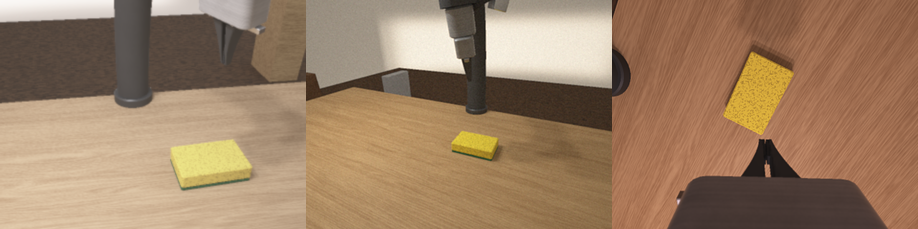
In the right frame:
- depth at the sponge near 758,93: 32 cm
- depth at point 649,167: 39 cm
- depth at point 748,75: 31 cm
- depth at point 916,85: 33 cm
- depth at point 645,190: 40 cm
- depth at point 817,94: 34 cm
